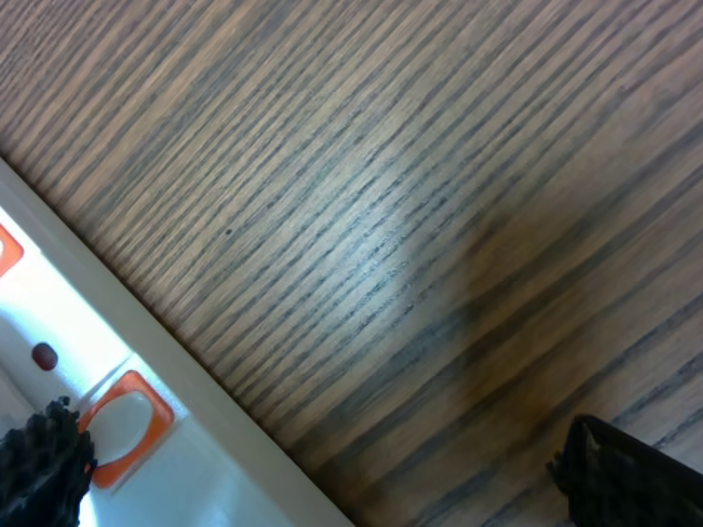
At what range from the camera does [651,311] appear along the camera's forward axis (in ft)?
0.343

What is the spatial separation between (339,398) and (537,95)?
0.084 metres

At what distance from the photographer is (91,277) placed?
11.9 centimetres

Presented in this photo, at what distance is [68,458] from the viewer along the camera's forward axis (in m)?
0.084

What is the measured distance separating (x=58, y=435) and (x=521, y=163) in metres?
0.108

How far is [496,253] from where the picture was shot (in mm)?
111

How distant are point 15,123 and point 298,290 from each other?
100 mm

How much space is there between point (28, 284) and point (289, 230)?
0.063 meters

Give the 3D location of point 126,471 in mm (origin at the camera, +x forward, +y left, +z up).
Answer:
(103, 49, -45)

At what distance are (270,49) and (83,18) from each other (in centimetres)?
5.9

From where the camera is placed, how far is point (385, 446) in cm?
11.6

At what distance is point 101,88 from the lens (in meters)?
0.132

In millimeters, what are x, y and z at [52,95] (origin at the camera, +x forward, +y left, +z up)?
(135, 87, 49)

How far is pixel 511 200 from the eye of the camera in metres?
0.110

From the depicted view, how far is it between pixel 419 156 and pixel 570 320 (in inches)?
1.98

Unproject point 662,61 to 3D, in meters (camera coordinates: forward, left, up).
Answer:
(0.103, -0.066, 0.043)

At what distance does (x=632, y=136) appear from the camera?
10.5cm

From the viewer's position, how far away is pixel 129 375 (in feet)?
0.354
